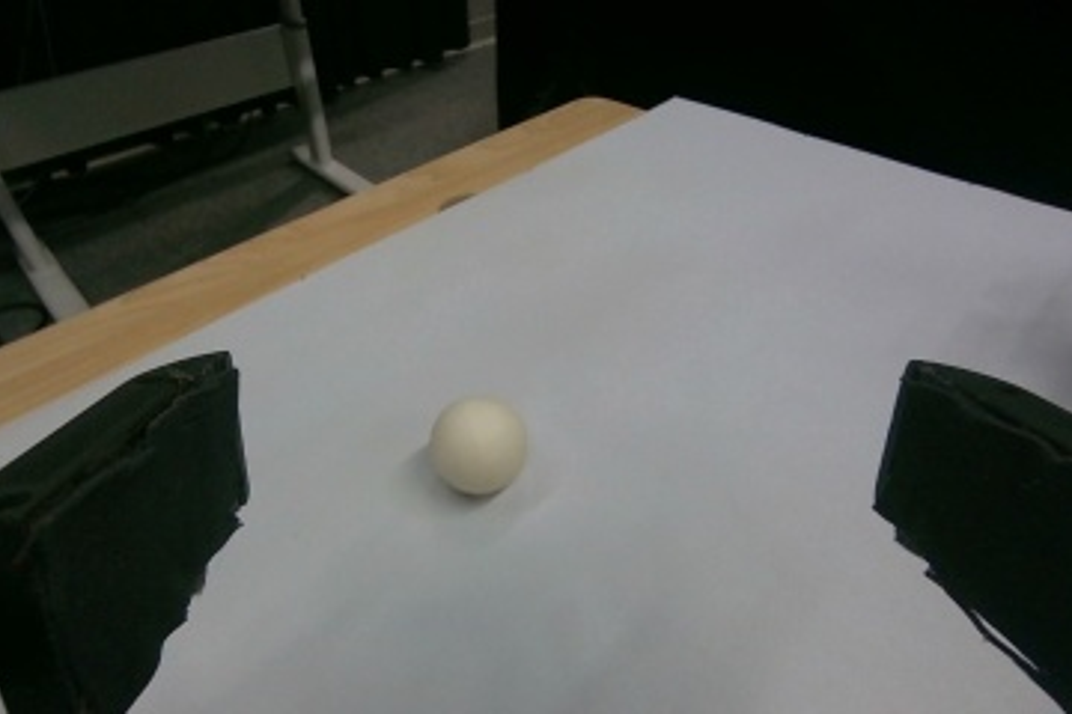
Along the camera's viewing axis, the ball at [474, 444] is 25cm out.
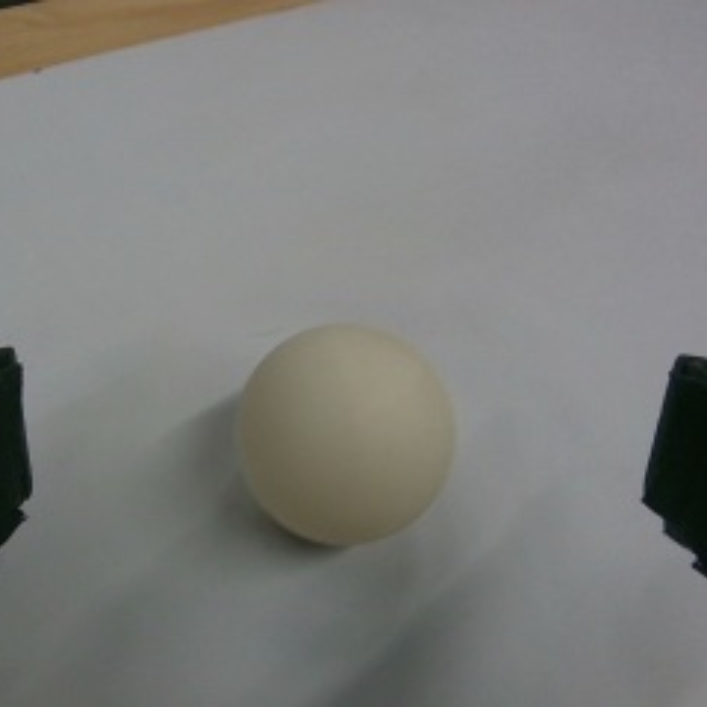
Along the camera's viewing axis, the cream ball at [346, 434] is 10cm out.
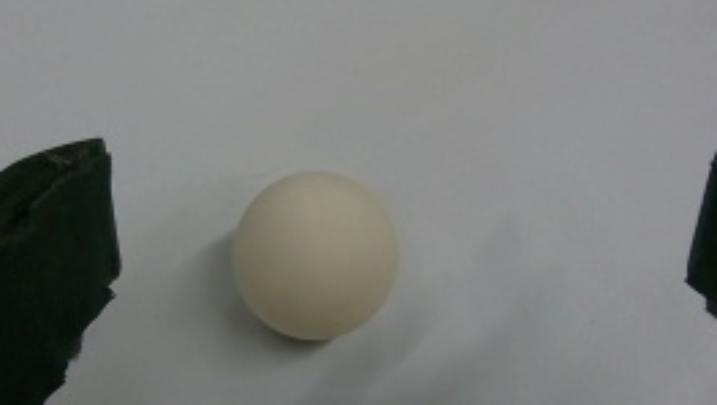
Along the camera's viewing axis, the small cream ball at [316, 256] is 13cm out.
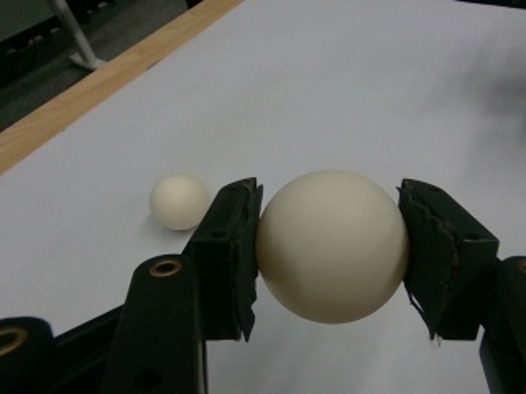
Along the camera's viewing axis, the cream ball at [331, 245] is 7cm out.
